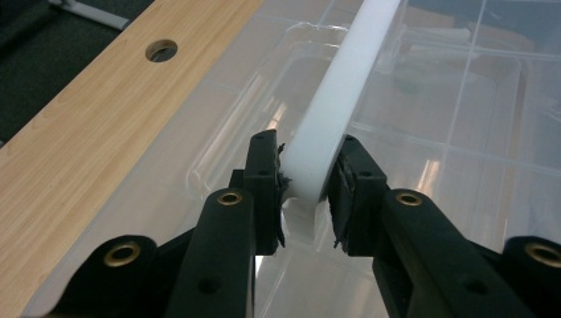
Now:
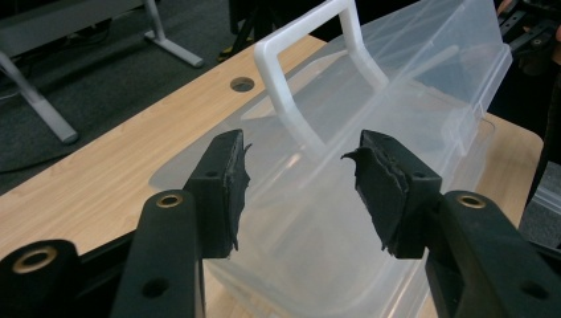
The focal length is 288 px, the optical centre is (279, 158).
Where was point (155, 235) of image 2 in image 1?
on the gripper
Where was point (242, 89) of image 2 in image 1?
[165, 57]
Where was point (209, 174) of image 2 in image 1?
on the gripper
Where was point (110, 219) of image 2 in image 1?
[16, 287]
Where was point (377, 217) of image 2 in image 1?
on the gripper
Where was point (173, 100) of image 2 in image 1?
[73, 92]
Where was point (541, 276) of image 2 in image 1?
on the gripper
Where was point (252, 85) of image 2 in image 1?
[175, 49]
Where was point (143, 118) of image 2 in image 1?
[36, 129]
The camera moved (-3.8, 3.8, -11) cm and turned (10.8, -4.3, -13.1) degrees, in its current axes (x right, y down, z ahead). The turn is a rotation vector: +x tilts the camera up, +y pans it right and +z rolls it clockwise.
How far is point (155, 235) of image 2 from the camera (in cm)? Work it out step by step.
In image 1: it moves with the camera, so can't triangulate
Estimated depth ≈ 6.2 cm
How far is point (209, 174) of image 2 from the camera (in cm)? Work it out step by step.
In image 1: it moves with the camera, so can't triangulate
Estimated depth ≈ 8.2 cm
